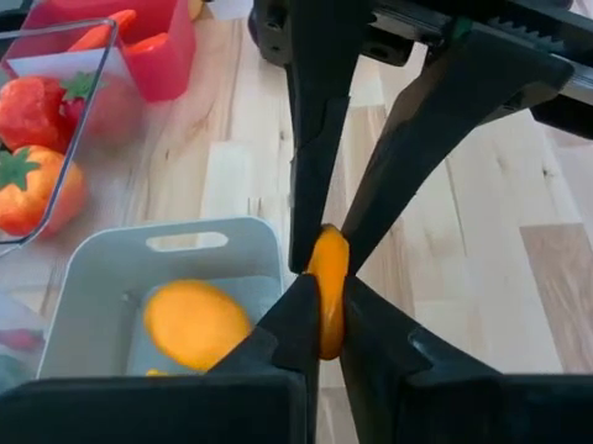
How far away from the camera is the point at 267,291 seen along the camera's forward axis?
1.017 ft

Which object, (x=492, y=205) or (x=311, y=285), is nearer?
(x=311, y=285)

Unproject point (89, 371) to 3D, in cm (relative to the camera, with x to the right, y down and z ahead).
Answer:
(-13.7, 9.9, 25.9)

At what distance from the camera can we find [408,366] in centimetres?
6.0

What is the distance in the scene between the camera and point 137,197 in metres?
0.381

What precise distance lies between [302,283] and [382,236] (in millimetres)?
30

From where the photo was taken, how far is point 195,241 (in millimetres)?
288

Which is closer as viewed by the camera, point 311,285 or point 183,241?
point 311,285

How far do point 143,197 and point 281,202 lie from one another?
0.135 meters

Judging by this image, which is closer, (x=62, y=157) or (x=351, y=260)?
(x=351, y=260)

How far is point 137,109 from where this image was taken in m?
0.427

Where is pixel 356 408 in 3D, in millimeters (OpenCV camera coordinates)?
(12, 39, 82)

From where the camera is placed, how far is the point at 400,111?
0.127 metres

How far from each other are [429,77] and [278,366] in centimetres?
9.0

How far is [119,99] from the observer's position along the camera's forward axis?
392mm

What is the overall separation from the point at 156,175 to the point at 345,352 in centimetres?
34.6

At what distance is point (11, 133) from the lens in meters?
0.367

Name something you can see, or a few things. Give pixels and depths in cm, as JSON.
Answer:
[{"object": "yellow lemon", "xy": [194, 323], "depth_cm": 24.9}]
